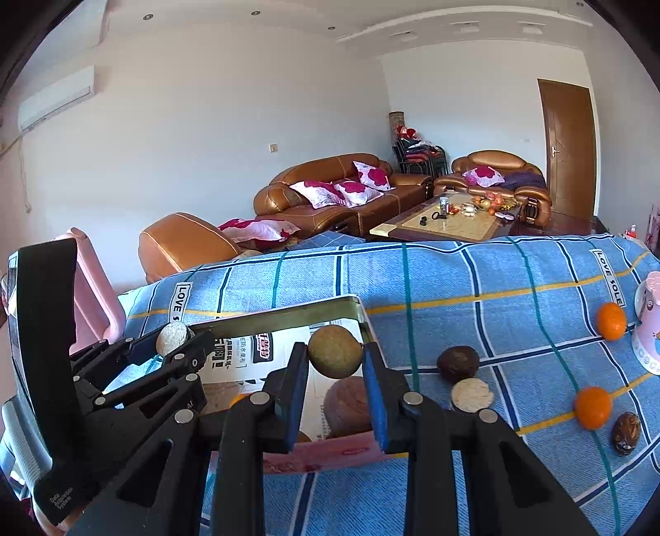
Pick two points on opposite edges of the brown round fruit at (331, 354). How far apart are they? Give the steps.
Physical size ≈ 2.3 cm
Edges: (316, 370), (352, 334)
Size in pixels = √((352 − 316)² + (370 − 334)²) = 51 px
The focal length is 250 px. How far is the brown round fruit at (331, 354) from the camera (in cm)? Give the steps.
Depth = focal length × physical size / size in pixels = 250 × 2.3 / 51 = 11.3 cm
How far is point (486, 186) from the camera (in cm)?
245.6
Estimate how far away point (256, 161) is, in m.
2.259
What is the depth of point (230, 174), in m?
2.114
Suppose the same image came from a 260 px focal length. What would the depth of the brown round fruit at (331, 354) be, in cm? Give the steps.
Depth = focal length × physical size / size in pixels = 260 × 2.3 / 51 = 11.7 cm
